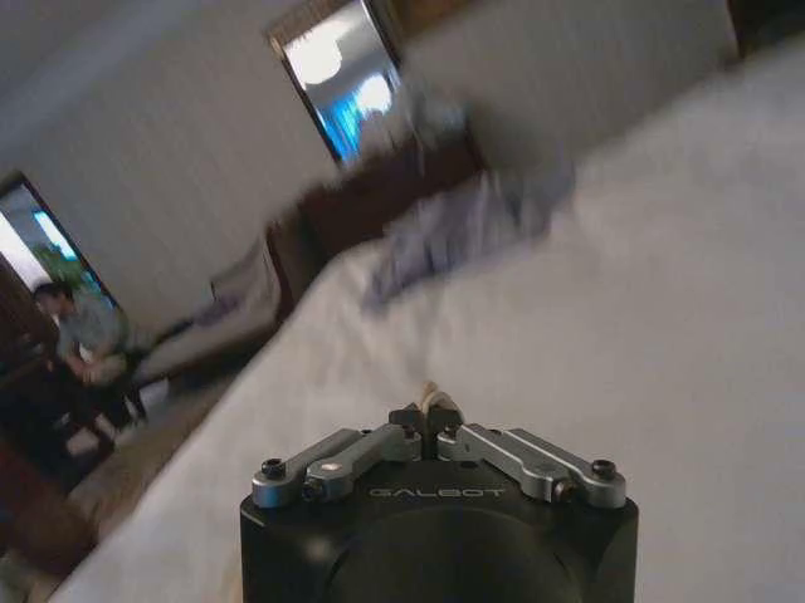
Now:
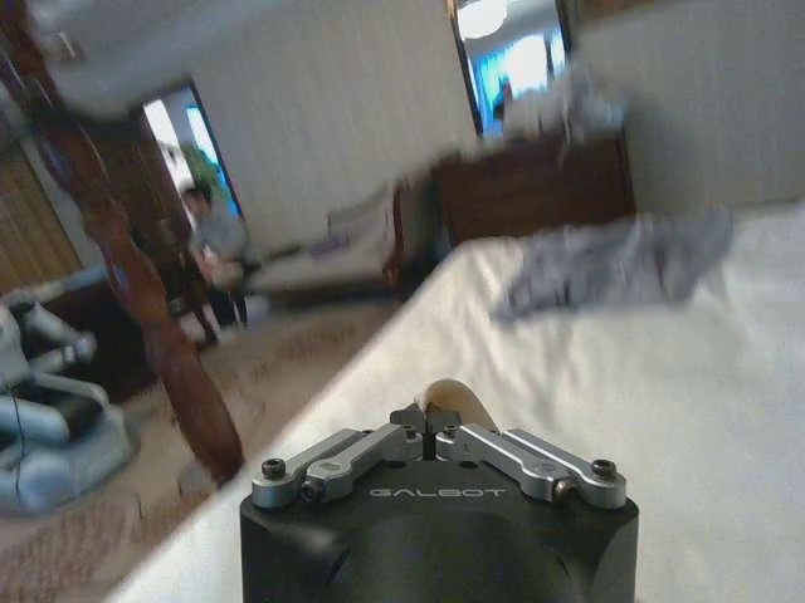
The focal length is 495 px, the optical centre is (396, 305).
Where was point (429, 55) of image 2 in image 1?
[269, 99]
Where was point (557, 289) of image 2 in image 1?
[420, 259]
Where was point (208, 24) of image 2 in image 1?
[27, 114]
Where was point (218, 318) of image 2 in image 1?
[113, 423]
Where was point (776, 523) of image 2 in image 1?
[669, 392]
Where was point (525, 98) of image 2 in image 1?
[371, 118]
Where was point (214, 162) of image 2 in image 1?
[74, 259]
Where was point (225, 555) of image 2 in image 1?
out of view
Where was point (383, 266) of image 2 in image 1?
[274, 314]
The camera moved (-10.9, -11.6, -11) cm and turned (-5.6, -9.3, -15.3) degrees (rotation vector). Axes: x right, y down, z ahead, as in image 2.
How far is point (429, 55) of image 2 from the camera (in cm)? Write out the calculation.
Same point in image 1: (269, 99)
Lens distortion: small
Without the rotation = (269, 99) rotated by (5.6, 9.3, 15.3) degrees = (413, 28)
Shift in y = 28 − 55 = -27 px
Pixels from centre = 28 − 305 = -277 px
Depth = (focal length × move down − pixels from centre × move ahead) / shift = (495 × (-11.6) − (-277) × (-11)) / (-27) = (-5742 − 3047) / (-27) = -8789 / (-27) = 325.5 cm
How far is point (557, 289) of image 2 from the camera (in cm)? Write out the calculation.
Same point in image 1: (420, 259)
Lens distortion: small
Without the rotation = (420, 259) rotated by (5.6, 9.3, 15.3) degrees = (520, 228)
Shift in y = 228 − 289 = -61 px
Pixels from centre = 228 − 305 = -77 px
Depth = (focal length × move down − pixels from centre × move ahead) / shift = (495 × (-11.6) − (-77) × (-11)) / (-61) = (-5742 − 847) / (-61) = -6589 / (-61) = 108.0 cm
